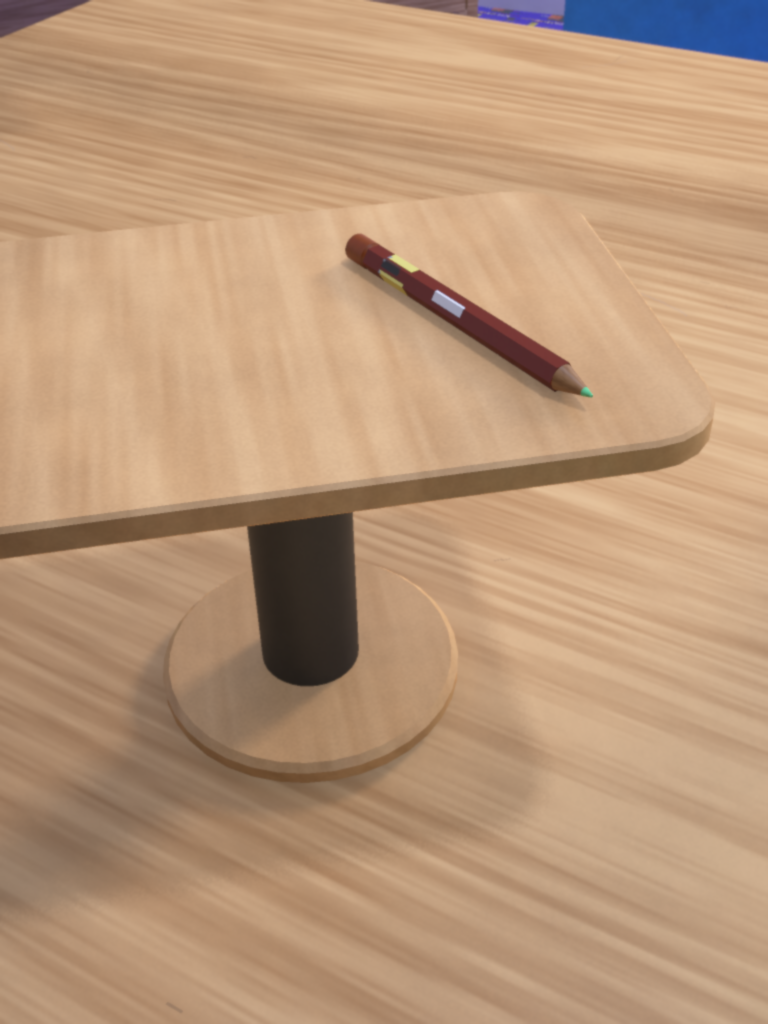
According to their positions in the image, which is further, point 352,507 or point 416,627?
point 416,627

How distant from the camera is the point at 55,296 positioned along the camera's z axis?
0.292 meters

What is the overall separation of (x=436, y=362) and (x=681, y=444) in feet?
0.190

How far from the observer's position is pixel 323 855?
303 mm

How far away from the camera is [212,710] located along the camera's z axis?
13.03 inches

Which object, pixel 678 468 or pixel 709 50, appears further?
pixel 709 50

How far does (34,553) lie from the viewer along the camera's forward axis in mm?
228

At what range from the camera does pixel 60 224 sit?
588mm

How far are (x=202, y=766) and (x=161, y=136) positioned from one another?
45.6 cm

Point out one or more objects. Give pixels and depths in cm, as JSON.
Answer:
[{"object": "pencil", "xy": [467, 317], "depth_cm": 27.0}]

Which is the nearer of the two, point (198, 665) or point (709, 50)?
point (198, 665)

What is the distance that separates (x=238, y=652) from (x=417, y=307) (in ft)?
0.399

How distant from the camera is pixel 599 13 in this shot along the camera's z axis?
6.054 feet

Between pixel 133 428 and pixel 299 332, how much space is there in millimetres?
50

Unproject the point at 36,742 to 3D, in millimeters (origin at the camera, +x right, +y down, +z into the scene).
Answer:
(-98, 65, 333)

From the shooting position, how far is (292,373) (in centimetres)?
26.3

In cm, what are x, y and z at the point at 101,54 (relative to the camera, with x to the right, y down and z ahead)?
(-18.8, -30.4, 78.4)

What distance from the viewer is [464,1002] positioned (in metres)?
0.272
